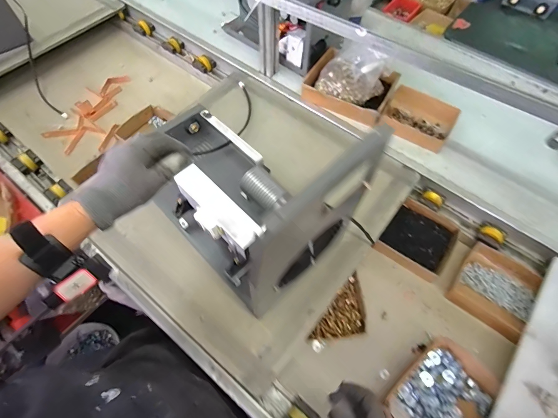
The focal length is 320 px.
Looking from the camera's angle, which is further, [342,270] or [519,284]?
[519,284]

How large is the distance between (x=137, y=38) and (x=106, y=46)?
0.108 m

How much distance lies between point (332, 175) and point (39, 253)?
0.309 metres

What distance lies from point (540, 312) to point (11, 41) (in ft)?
5.123

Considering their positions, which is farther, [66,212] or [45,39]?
[45,39]

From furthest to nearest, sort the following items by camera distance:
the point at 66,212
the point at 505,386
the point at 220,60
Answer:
the point at 220,60, the point at 505,386, the point at 66,212

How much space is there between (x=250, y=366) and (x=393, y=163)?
0.557 m

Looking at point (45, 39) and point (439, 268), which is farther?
point (45, 39)

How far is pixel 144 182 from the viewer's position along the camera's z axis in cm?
37.6

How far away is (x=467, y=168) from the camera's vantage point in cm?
80.1

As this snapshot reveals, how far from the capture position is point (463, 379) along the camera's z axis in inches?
24.76

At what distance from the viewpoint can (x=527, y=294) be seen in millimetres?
705

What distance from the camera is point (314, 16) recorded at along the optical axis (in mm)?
683

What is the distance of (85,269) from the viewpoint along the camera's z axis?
0.363 metres

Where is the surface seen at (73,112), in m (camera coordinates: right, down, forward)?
(-0.630, -0.297, 0.969)

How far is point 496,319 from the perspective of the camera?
0.651 meters

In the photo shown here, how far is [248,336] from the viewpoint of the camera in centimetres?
58.8

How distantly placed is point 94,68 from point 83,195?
3.075ft

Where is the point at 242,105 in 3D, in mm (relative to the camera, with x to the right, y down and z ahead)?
(-103, -292, 888)

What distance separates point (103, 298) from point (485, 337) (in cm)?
112.0

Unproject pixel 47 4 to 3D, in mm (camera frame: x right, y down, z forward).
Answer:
(-813, -718, 1109)

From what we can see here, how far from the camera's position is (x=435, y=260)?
74.2cm

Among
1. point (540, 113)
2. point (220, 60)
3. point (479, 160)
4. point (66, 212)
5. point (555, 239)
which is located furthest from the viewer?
point (220, 60)
